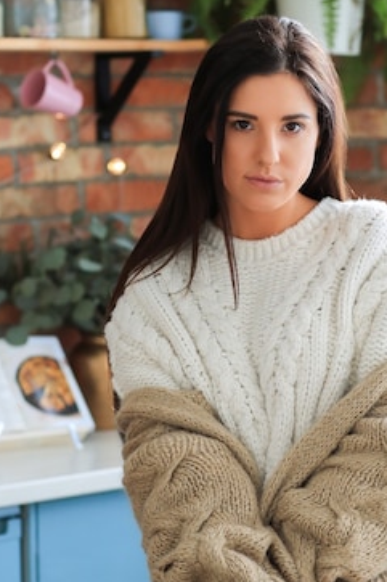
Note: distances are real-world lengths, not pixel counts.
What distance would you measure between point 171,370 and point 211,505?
21 centimetres

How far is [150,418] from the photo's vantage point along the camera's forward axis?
2.04 metres

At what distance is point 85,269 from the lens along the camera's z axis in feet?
11.8

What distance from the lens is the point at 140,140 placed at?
3.94 m

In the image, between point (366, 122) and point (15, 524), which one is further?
point (366, 122)

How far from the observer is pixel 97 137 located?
12.7 ft

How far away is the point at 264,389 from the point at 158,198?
6.52ft

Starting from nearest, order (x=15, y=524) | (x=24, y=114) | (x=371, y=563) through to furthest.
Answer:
(x=371, y=563), (x=15, y=524), (x=24, y=114)

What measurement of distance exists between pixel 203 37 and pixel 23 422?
955 mm

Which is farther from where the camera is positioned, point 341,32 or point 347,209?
point 341,32

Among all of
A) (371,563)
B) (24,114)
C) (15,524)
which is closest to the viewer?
(371,563)

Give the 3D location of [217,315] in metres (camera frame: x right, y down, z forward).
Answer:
(0.03, 0.03, 2.11)

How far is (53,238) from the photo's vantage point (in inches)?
148

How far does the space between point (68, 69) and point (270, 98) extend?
1.81 meters

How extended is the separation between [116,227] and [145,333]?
1.67 metres

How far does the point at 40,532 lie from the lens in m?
3.16

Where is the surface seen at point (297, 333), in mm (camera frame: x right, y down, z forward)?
(122, 50, 2040)

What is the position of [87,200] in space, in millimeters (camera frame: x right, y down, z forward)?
(-234, -200, 3867)

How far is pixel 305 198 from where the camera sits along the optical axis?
2.17 meters

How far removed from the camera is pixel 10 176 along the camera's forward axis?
373 cm

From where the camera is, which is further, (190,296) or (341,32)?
(341,32)

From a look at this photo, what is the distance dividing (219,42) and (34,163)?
1.72 meters

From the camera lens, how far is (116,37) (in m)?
3.70
